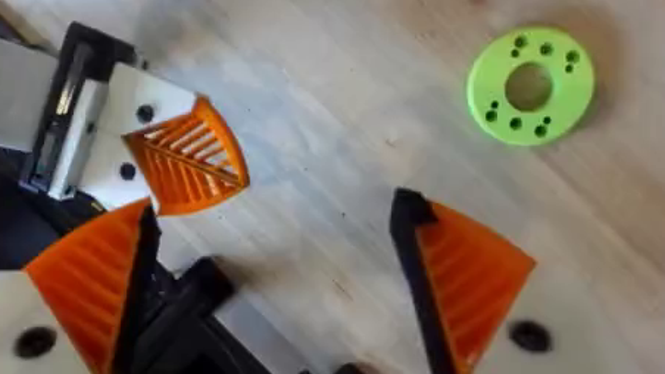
Q: I'm about to grab the lime-green disc at (545, 47). How wide is it? A rough figure will do. Reply in plain English.
A: To fit around the lime-green disc at (545, 47), the fingers should spread 9 cm.
Q: i need the depth for the lime-green disc at (545, 47)
A rough figure will do. Reply in plain English.
A: In this image, the depth of the lime-green disc at (545, 47) is roughly 41 cm.
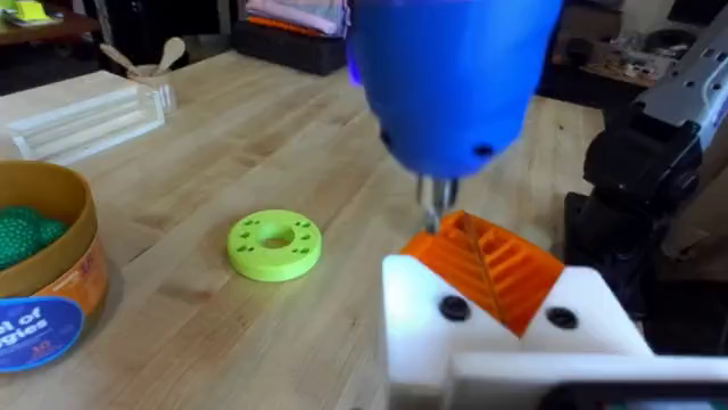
Q: i need the depth for the lime-green disc at (274, 238)
A rough figure will do. Reply in plain English.
A: In this image, the depth of the lime-green disc at (274, 238) is roughly 42 cm.
